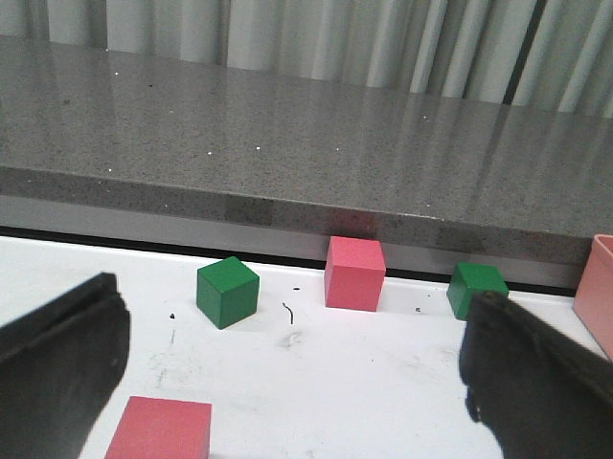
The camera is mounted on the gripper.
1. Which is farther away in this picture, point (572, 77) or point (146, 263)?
point (572, 77)
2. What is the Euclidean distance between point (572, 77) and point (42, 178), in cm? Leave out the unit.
111.8
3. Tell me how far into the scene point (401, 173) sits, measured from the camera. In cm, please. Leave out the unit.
67.2
